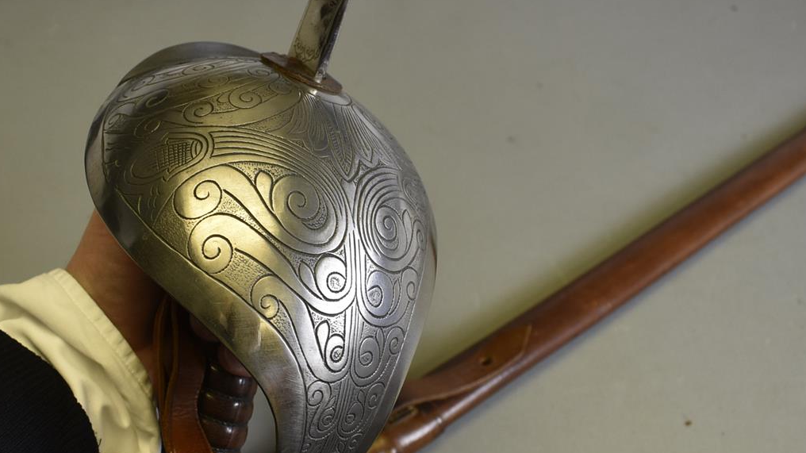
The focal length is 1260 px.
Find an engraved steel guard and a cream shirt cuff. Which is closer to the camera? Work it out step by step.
Engraved steel guard: pixel (274, 239), depth ≈ 41.1 cm
Cream shirt cuff: pixel (85, 362), depth ≈ 48.3 cm
Compare the depths: 41.1 < 48.3
Closer to the camera: engraved steel guard
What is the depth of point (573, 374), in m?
0.589
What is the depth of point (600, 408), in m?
0.574
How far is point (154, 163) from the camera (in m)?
0.422
